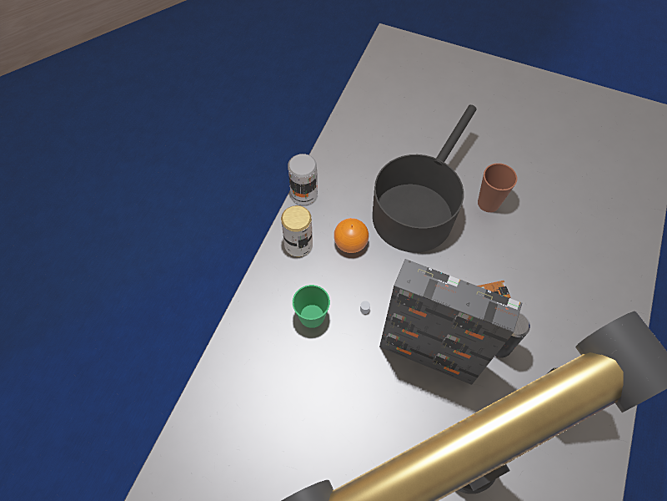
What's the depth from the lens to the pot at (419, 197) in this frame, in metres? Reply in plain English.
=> That's 1.41 m.
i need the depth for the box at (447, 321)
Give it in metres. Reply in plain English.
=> Roughly 0.99 m from the viewpoint.
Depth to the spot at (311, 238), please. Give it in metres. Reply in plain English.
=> Roughly 1.30 m.
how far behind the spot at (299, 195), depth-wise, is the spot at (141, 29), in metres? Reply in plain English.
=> My estimate is 1.65 m.
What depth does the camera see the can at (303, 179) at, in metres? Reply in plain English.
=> The camera is 1.30 m from the can at (303, 179).
